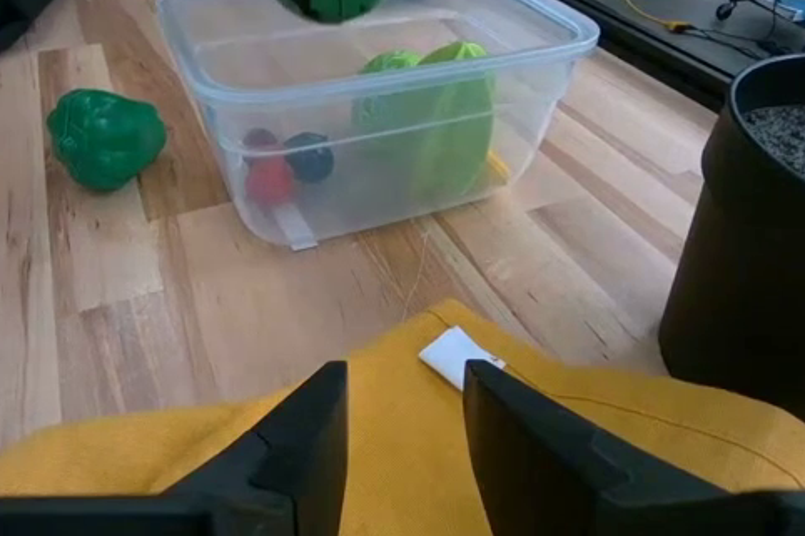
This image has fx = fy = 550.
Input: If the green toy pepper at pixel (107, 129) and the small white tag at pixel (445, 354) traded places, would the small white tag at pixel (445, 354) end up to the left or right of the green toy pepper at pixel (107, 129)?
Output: Left.
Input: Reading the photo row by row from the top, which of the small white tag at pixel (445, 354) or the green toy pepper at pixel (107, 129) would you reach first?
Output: The green toy pepper.
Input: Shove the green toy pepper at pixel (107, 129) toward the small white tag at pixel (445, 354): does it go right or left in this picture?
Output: Right.
